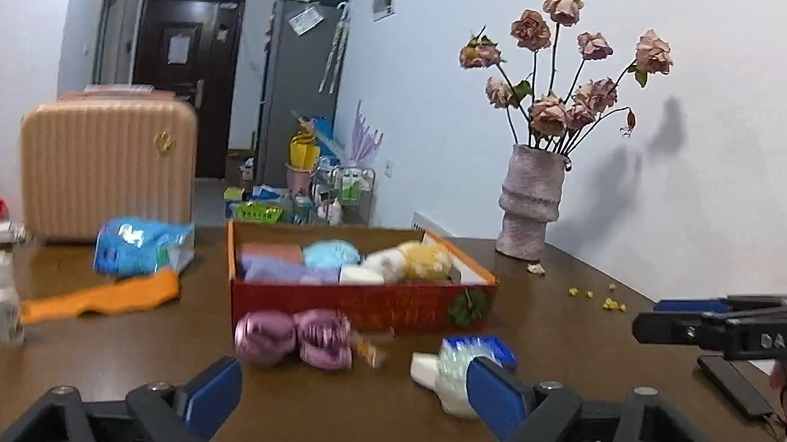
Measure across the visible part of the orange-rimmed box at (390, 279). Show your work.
Physical size ≈ 34.1 cm
Edge pixels: (229, 272), (496, 285)
Apparent size = sqrt((496 - 229)^2 + (285 - 272)^2) = 267 px
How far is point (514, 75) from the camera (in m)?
1.236
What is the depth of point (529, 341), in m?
0.549
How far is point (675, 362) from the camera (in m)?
0.515
